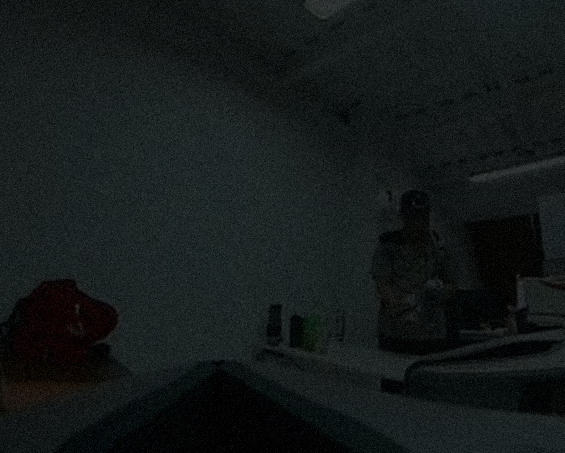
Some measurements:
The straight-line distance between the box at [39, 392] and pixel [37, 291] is 2.0ft.
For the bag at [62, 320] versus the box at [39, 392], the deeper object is the bag.
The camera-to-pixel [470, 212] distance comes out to 15.7ft.
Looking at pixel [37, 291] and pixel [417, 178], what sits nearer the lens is pixel [37, 291].
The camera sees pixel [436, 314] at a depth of 5.8ft.
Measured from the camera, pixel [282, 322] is 7.0ft away.
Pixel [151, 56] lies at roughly 5.2ft from the camera.
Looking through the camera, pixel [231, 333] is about 5.9ft away.
